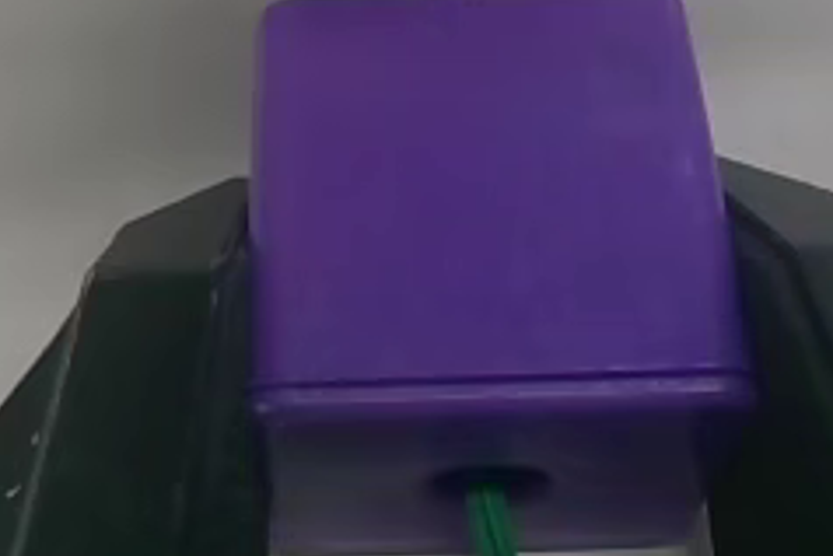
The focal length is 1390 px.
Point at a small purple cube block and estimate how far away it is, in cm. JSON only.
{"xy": [491, 190], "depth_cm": 8.2}
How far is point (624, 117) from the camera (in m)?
0.09
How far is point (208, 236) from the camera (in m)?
0.08
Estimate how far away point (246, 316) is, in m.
0.08
